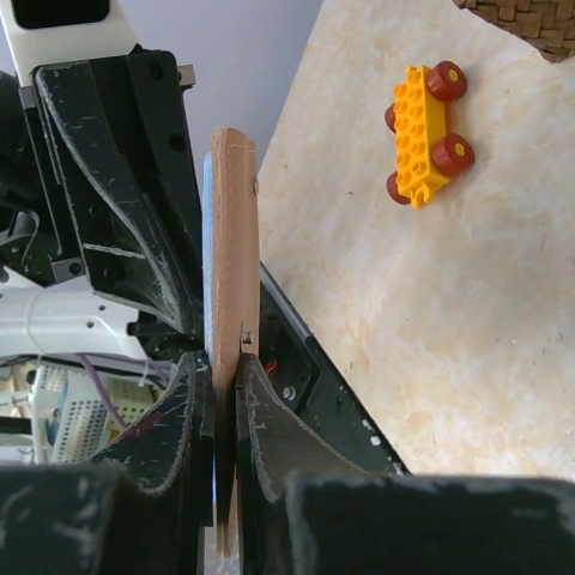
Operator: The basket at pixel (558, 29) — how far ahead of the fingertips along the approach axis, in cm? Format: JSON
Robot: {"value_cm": 20.6}
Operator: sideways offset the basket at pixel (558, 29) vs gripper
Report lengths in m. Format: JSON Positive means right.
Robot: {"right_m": 0.177}
